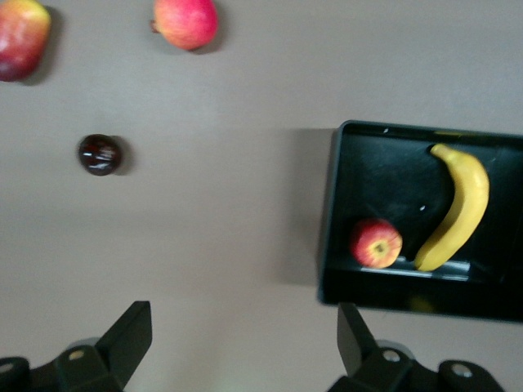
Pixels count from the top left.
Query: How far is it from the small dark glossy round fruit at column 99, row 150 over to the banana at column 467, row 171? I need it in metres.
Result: Just about 0.517 m.
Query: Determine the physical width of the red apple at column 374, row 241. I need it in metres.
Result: The red apple at column 374, row 241: about 0.069 m.
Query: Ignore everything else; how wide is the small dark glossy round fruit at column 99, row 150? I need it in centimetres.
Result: Best guess: 5.9 cm.
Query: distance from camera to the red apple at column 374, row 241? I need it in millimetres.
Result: Estimated at 435 mm.
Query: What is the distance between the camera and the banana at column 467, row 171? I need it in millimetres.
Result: Estimated at 438 mm.
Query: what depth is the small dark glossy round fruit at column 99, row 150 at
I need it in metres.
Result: The small dark glossy round fruit at column 99, row 150 sits about 0.444 m away.
